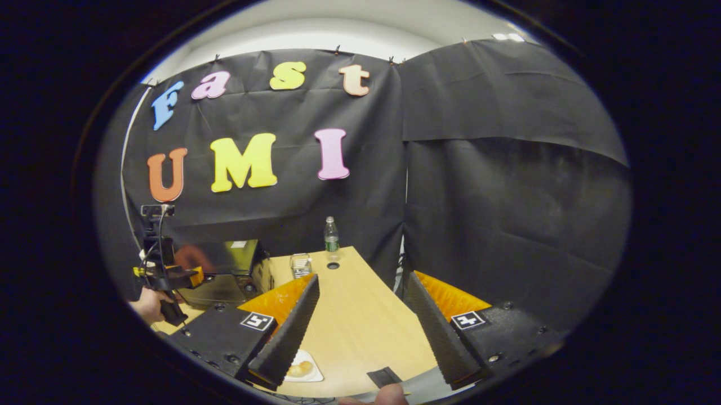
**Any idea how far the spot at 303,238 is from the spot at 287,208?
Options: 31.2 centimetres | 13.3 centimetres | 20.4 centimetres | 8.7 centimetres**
20.4 centimetres

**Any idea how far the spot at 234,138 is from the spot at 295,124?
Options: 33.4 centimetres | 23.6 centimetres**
33.4 centimetres

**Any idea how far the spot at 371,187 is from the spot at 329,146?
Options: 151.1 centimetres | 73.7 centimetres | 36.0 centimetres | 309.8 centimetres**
36.0 centimetres

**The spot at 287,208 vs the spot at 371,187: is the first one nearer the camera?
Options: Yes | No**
Yes

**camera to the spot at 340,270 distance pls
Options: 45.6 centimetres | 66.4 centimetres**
66.4 centimetres

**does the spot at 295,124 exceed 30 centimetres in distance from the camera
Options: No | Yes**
Yes

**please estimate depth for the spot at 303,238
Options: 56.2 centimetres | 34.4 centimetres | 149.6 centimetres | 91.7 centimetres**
91.7 centimetres

